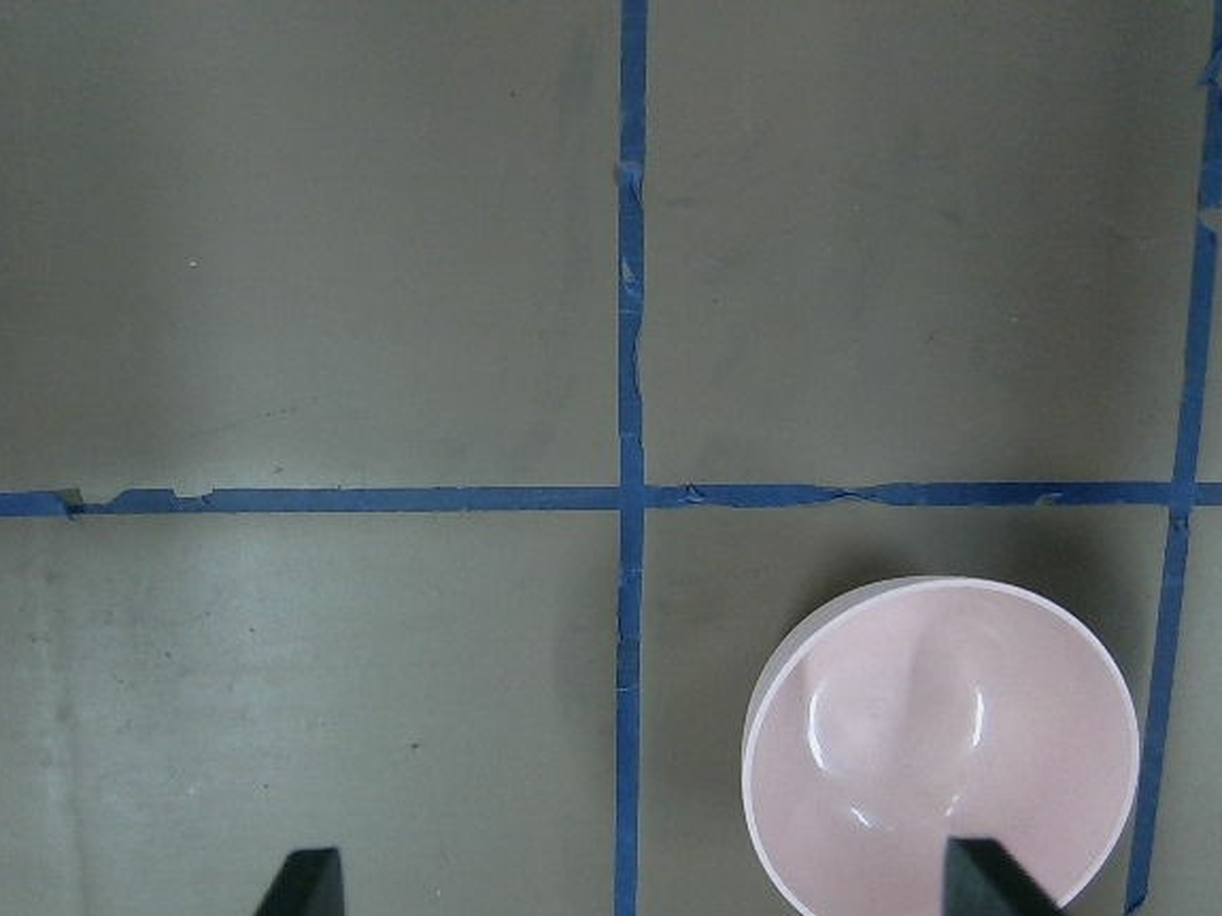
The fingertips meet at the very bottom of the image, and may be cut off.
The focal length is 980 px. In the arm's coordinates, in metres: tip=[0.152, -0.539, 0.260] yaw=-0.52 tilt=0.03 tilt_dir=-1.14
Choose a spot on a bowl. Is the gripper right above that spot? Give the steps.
Bowl: at (934, 710)
Spot straight below the gripper: (581, 582)
Error right in the picture: about 0.153 m
Error up in the picture: about -0.061 m
Picture right, in the arm's axes = (cos(yaw), sin(yaw)) = (cos(-0.52), sin(-0.52)) = (0.868, -0.497)
Picture up, in the arm's axes = (-sin(yaw), cos(yaw)) = (0.497, 0.868)
Move = error right * picture right + error up * picture up = 0.153 * (0.868, -0.497) + (-0.061) * (0.497, 0.868) = (0.102, -0.129) m
Goal = tip + move = (0.152, -0.539) + (0.102, -0.129) = (0.254, -0.668) m
Distance to move = sqrt(0.102^2 + (-0.129)^2) = 0.164 m
Lined up (within 0.02 m)? 0.164 >= 0.02, so no
